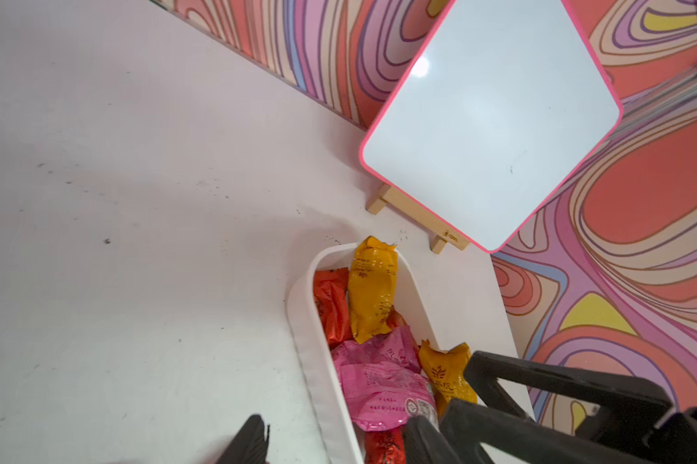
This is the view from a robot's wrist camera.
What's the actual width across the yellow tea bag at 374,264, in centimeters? I'd put it at 5.1 centimeters.
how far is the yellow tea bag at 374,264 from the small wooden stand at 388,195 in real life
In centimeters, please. 13.8 centimeters
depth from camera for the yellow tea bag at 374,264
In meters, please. The yellow tea bag at 374,264 sits about 0.325 meters away.
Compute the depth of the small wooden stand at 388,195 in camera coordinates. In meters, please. Depth: 0.423 meters.
